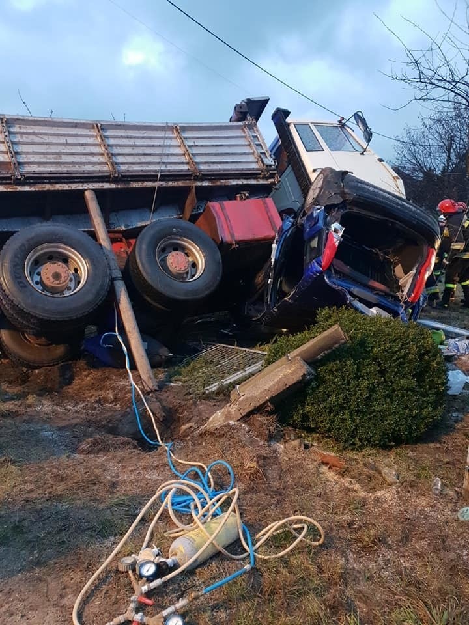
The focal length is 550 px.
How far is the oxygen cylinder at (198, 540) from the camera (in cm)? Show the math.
Edges: (169, 558), (238, 522)
True size ≈ 40.1 cm
Apparent size = √((238 - 169)² + (558 - 522)²) = 78 px
Distance = focal length · true size / apparent size = 550 · 40.1 / 78 = 282.8 cm
